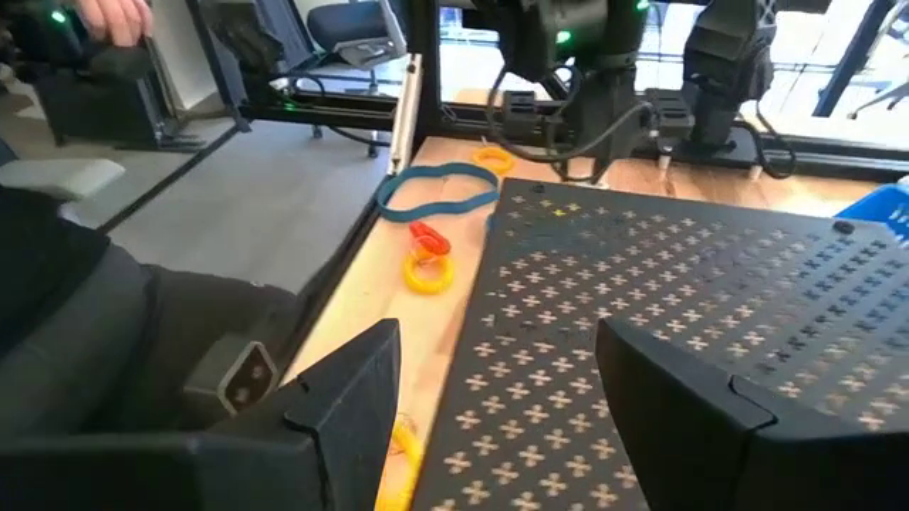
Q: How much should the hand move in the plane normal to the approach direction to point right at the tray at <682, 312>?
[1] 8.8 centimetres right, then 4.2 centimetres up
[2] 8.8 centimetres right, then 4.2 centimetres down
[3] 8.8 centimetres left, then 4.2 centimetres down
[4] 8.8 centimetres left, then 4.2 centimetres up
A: 2
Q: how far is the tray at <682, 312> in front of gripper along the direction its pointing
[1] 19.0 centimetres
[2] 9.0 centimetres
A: 2
